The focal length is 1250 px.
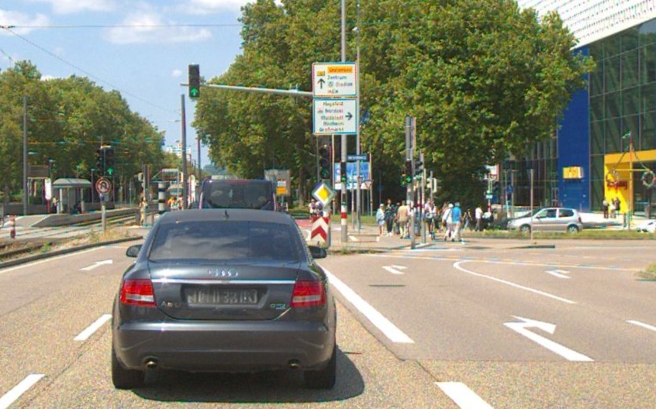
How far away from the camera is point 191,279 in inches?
361

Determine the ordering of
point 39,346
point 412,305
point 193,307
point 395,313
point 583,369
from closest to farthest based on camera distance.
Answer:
point 193,307, point 583,369, point 39,346, point 395,313, point 412,305

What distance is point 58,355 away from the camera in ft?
39.7

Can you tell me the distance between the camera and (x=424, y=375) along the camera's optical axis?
1110 centimetres

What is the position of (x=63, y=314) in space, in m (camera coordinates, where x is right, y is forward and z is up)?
(-3.55, 16.69, -1.41)

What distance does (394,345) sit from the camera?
13379mm

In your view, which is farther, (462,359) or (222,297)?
(462,359)

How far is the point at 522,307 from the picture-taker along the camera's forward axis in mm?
18509

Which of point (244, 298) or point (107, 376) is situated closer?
point (244, 298)

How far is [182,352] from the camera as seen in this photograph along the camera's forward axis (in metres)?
9.14

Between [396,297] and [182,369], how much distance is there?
36.4 ft

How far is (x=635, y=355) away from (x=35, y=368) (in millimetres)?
6055

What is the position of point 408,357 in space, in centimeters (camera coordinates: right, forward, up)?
(78, 1234, -143)

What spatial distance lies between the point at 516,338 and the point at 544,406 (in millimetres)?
4657

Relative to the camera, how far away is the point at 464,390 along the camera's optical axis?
33.7ft

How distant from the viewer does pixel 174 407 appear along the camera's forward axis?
30.4 ft

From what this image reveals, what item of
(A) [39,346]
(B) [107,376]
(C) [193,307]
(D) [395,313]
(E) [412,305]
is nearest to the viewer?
(C) [193,307]

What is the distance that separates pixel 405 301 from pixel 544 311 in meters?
2.42

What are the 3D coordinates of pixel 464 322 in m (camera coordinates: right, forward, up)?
(1.72, 16.06, -1.43)

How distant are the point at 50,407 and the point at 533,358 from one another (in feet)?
17.6

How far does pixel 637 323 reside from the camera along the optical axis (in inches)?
641

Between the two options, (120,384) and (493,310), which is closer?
(120,384)

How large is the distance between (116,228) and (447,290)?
97.3 feet
